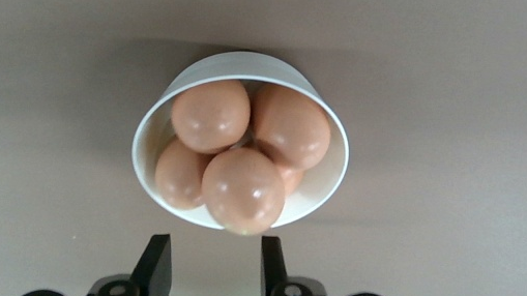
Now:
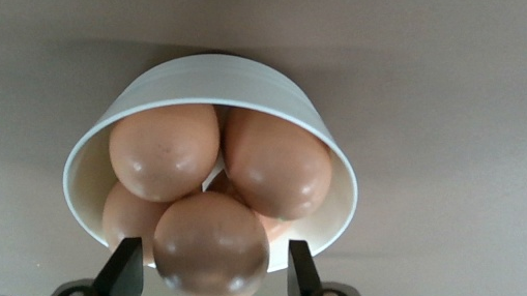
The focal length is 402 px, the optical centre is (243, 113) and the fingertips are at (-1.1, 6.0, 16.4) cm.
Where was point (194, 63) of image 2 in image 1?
[229, 56]
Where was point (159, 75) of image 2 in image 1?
[204, 64]
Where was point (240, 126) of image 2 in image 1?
[265, 102]
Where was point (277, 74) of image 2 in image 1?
[291, 66]
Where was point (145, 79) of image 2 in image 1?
[193, 68]
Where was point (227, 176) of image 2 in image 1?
[254, 140]
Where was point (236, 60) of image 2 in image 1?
[261, 55]
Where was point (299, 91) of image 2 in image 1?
[306, 80]
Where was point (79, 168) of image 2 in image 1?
[144, 135]
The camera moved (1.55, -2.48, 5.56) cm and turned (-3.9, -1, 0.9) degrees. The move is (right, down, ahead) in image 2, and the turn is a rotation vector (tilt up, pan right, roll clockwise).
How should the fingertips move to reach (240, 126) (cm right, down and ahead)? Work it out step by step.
In image 1: (265, 102)
Lens distortion: small
Without the rotation = (265, 102) rotated by (3.9, 1, -0.9) degrees = (272, 74)
Disparity in y = 74 - 126 = -52 px
Pixels from centre = 74 - 113 = -39 px
Depth = (focal length * move down - pixels from centre * move ahead) / disparity = (402 * (-2.48) - (-39) * 5.56) / (-52) = (-996.96 - (-216.84)) / (-52) = -780.12 / (-52) = 15.0 cm
Right of the camera = (x - centre x) * depth / focal length = (240 - 243) * 15.0 / 402 = -0.1 cm
Down from the camera = (y - centre y) * depth / focal length = (126 - 113) * 15.0 / 402 = 0.5 cm
From the fingertips = (right, down, depth) - fingertips = (-0.1, 0.5, 15.0) - (-1.1, 6.0, 16.4) = (1.0, -5.5, -1.4) cm
Would the fingertips close on that exact spot? no
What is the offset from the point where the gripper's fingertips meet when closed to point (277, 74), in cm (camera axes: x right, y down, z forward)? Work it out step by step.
In image 1: (291, 66)
Lens distortion: small
Without the rotation = (291, 66) rotated by (3.9, 1, -0.9) degrees = (298, 37)
Disparity in y = 37 - 74 = -37 px
Pixels from centre = 37 - 113 = -76 px
Depth = (focal length * move down - pixels from centre * move ahead) / disparity = (402 * (-2.48) - (-76) * 5.56) / (-37) = (-996.96 - (-422.56)) / (-37) = -574.4 / (-37) = 15.5 cm
Right of the camera = (x - centre x) * depth / focal length = (277 - 243) * 15.5 / 402 = 1.3 cm
Down from the camera = (y - centre y) * depth / focal length = (74 - 113) * 15.5 / 402 = -1.5 cm
From the fingertips = (right, down, depth) - fingertips = (1.3, -1.5, 15.5) - (-1.1, 6.0, 16.4) = (2.4, -7.5, -0.9) cm
Would the fingertips close on that exact spot? no
